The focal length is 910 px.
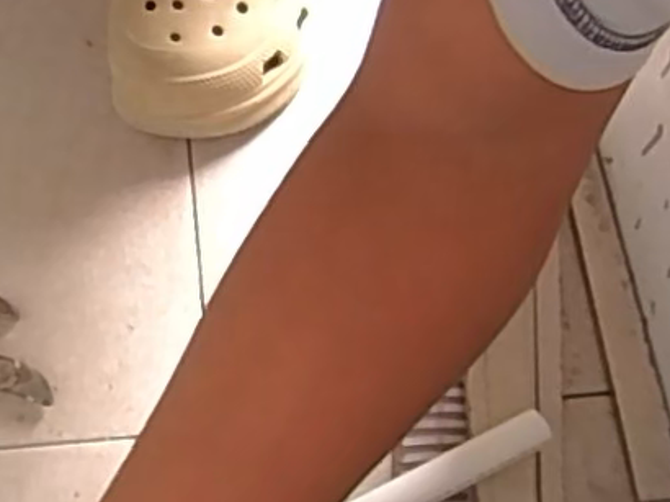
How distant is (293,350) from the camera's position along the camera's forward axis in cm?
30.0

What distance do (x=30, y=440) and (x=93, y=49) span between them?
24.3 cm

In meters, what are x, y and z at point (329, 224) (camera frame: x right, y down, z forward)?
(-0.002, -0.008, 0.311)

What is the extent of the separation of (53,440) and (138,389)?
0.053m

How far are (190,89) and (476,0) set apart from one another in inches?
11.28

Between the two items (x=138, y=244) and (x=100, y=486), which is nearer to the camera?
(x=100, y=486)

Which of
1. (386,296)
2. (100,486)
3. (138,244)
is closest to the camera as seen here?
(386,296)

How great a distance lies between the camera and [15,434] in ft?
1.541

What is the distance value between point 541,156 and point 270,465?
134 mm

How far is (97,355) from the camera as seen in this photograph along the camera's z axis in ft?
1.616

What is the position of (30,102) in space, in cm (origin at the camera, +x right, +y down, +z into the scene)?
(-18.5, -8.9, 55.3)

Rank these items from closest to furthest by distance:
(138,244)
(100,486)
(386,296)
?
(386,296) < (100,486) < (138,244)

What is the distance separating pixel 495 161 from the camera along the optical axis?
0.300 metres

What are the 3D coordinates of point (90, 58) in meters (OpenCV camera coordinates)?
(-0.150, -0.116, 0.565)

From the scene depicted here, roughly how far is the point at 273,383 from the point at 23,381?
23.0 centimetres

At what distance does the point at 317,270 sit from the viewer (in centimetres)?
30.7

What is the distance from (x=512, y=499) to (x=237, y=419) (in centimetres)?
23.0

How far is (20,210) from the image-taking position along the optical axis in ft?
1.713

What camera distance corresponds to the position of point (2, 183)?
1.735 ft

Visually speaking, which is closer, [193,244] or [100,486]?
[100,486]

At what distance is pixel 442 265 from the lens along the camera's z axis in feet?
0.998

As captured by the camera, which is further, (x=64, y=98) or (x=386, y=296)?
(x=64, y=98)

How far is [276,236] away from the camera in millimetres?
325
